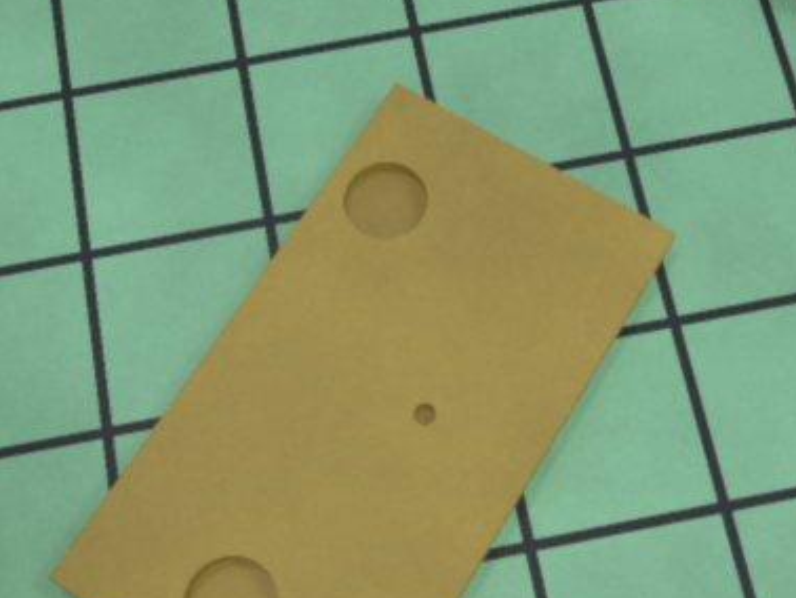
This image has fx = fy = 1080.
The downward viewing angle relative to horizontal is 69 degrees.
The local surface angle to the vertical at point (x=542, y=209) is 90 degrees.
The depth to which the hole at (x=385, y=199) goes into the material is 0.005 meters.
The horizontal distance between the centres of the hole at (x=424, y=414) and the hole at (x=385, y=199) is 0.059 meters.
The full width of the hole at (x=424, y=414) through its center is 0.006 meters.
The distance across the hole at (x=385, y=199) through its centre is 0.022 meters.
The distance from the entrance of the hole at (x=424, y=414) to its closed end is 0.003 meters.
